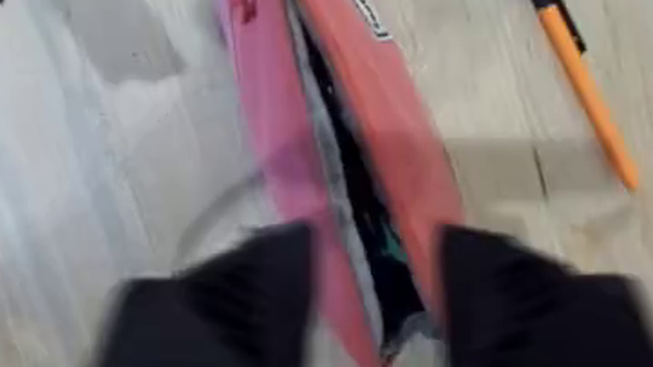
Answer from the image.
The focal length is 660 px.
sensor-to-spot at (122, 60) distance = 38.2 centimeters.
lens-to-spot at (37, 37) distance = 38.4 centimeters.
sensor-to-orange pen near (579, 67) distance = 35.7 centimeters.
depth of the spot at (518, 6) = 36.3 centimeters.
the spot at (420, 11) z-depth = 36.8 centimeters.
